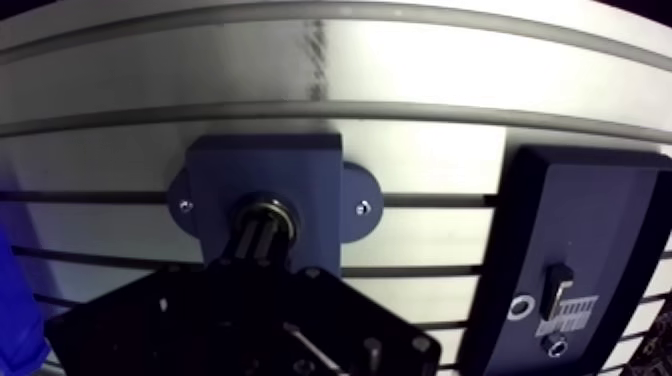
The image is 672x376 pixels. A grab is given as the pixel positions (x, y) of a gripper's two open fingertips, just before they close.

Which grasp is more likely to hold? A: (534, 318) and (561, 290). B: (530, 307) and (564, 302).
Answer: B

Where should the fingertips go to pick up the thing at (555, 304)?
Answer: [[530, 295], [570, 289]]

